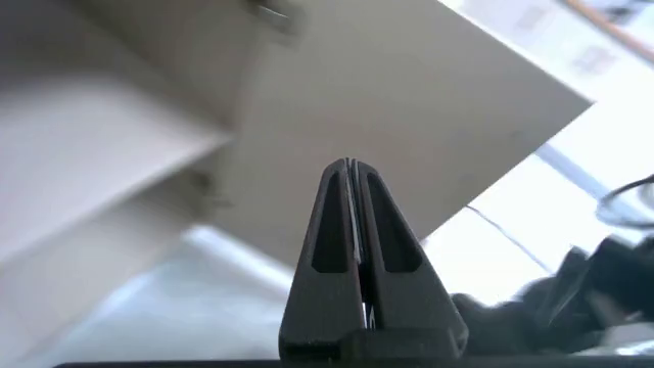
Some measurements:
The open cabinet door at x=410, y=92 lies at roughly 49.9 centimeters from the camera.
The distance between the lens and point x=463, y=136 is 51.7 centimeters.
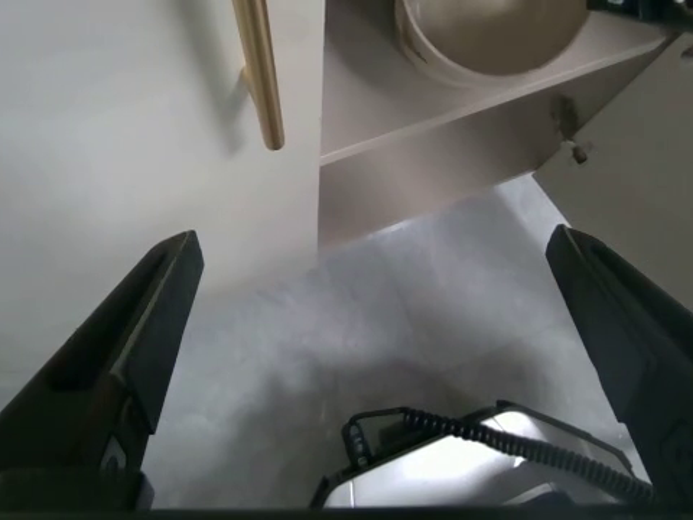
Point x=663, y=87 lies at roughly 50.4 centimeters from the camera.
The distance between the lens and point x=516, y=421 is 54.1 centimeters.
